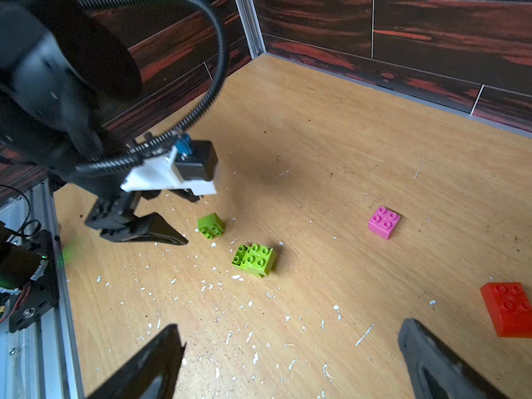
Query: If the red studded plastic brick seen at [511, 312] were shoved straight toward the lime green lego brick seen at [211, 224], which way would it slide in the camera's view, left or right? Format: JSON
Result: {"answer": "left"}
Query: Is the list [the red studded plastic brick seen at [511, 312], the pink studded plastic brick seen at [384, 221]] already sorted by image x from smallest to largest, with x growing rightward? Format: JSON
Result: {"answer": "no"}
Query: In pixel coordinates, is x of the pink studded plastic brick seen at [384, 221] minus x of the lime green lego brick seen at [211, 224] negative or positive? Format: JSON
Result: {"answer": "positive"}
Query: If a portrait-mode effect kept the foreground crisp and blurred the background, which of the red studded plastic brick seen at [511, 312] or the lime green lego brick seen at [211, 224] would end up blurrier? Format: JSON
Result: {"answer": "the lime green lego brick"}
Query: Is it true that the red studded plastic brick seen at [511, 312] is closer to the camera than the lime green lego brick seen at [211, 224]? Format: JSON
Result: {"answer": "yes"}
